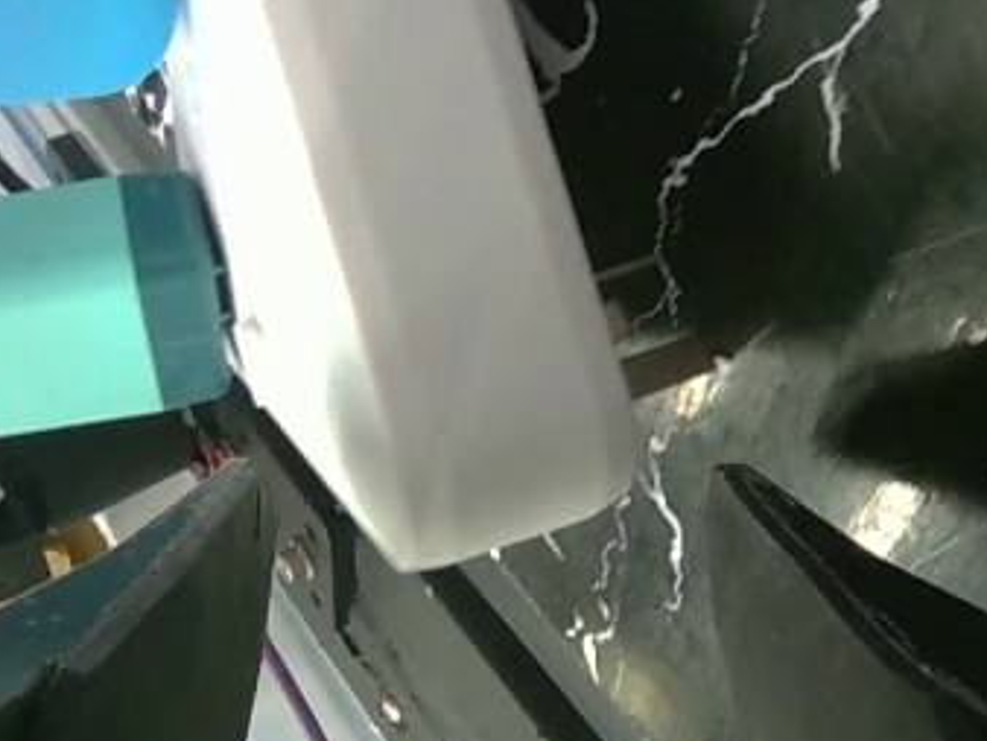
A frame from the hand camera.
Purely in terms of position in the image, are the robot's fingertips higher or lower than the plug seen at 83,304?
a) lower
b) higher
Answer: a
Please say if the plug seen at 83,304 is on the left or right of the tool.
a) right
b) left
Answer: b
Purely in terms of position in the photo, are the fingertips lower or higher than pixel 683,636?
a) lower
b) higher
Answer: b
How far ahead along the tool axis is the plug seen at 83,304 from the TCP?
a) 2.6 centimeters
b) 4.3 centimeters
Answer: b
